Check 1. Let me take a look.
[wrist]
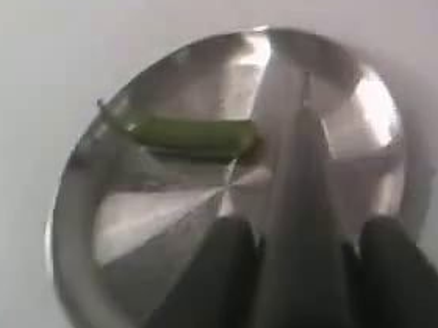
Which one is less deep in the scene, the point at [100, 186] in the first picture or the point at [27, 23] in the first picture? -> the point at [100, 186] in the first picture
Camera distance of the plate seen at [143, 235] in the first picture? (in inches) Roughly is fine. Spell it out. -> twenty-one inches
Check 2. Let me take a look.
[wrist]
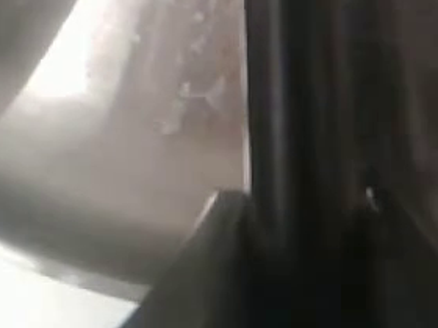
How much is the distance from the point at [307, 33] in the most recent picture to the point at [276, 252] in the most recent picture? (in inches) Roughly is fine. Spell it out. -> one inch
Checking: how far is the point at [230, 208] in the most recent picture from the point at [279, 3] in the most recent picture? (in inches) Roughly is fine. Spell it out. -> one inch
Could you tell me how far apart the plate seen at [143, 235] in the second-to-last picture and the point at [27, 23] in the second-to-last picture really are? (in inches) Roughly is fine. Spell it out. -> eleven inches
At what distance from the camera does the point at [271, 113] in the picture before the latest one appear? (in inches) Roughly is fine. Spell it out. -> twenty-one inches
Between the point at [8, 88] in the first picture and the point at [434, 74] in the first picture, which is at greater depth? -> the point at [8, 88] in the first picture
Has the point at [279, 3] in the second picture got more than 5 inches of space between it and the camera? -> no
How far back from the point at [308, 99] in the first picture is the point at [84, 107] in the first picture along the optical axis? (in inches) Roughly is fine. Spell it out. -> four inches
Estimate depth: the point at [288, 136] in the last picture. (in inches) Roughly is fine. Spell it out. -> four inches
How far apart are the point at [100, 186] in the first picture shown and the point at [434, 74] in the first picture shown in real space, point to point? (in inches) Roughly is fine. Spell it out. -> ten inches
